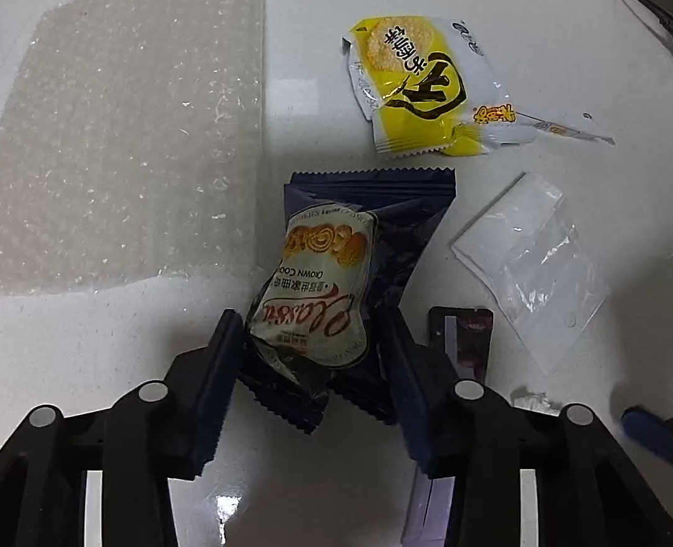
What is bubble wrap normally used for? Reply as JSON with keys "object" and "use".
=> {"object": "bubble wrap", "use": "cushioning fragile items during packing or shipping"}
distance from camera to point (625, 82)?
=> 20.8 centimeters
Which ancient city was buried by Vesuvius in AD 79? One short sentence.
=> Pompeii was buried by the eruption of Vesuvius in AD 79.
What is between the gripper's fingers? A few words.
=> A dark blue snack packet
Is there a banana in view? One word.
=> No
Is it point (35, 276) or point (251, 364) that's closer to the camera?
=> point (251, 364)
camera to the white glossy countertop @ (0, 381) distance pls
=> 12.3 centimeters
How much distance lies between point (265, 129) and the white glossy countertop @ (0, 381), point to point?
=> 17.8 centimeters
